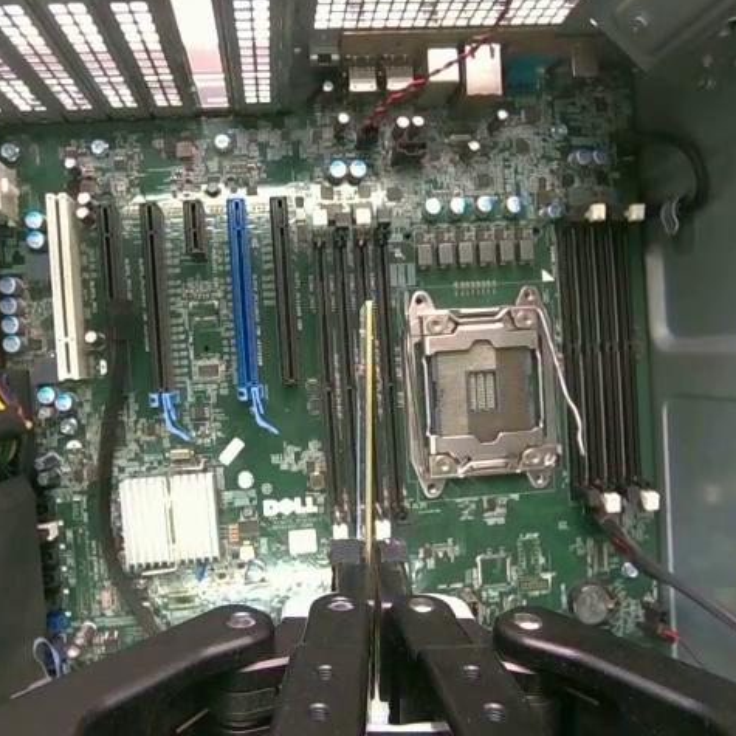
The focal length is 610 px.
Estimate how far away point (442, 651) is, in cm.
9.2
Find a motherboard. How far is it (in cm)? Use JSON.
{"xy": [333, 278], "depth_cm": 30.0}
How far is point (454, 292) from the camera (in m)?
0.307
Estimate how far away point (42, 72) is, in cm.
24.3
